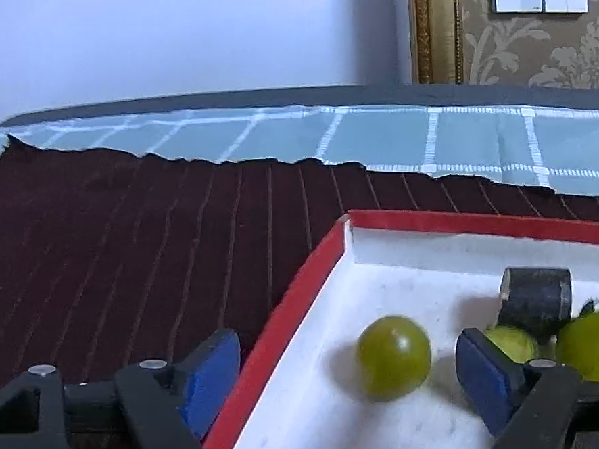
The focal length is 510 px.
The round green fruit @ [395, 357] — depth? Round it.
Answer:
19 centimetres
I need the width of the round green fruit @ [395, 357]. Round it.
Answer:
3 centimetres
I'd like to know the distance between the dark maroon striped cloth @ [117, 254] and the round green fruit @ [395, 357]. Round it.
Answer:
22 centimetres
Give the depth of the dark maroon striped cloth @ [117, 254] relative to the camera. Round it.
Answer:
32 centimetres
